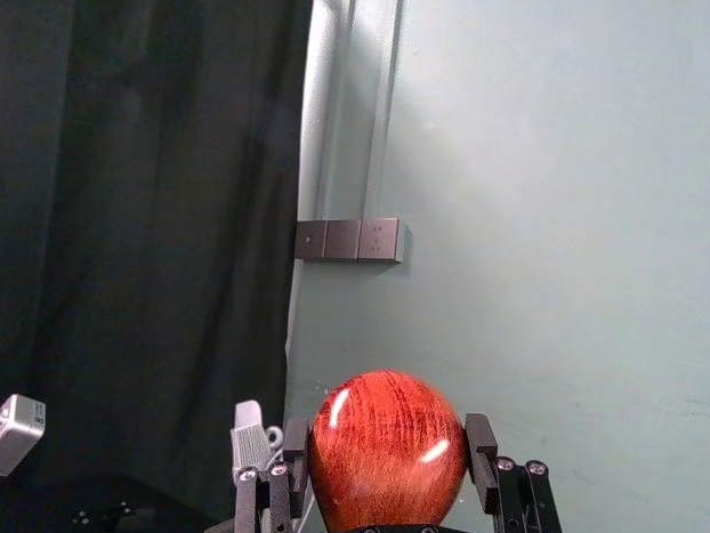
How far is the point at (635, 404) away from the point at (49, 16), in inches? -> 43.5 inches
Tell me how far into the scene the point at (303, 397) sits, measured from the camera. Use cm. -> 101.1 centimeters
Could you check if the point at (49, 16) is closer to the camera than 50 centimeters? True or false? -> false
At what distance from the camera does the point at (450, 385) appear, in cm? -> 84.2 centimeters
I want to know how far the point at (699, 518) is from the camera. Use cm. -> 63.0 centimeters
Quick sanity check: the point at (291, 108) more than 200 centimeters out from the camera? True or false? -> false
